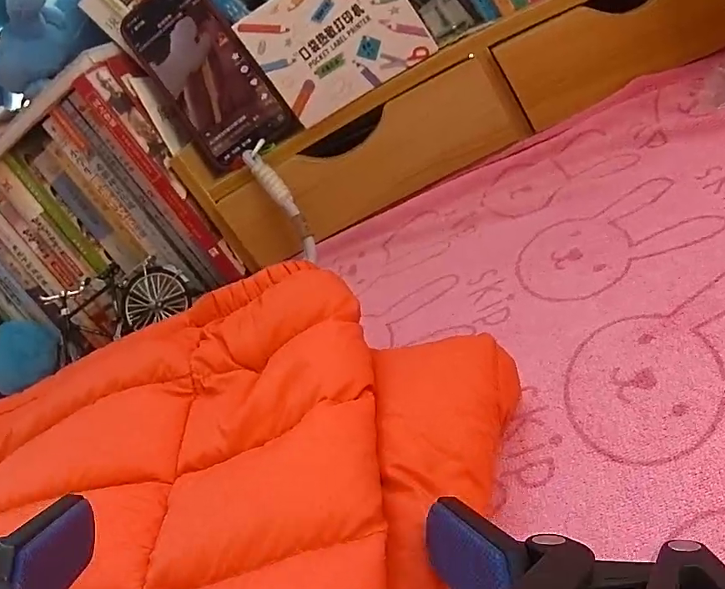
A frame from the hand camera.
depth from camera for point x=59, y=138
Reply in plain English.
Approximately 0.500 meters.
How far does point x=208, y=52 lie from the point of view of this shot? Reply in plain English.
Its depth is about 0.464 meters.
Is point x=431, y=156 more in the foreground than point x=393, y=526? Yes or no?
No.
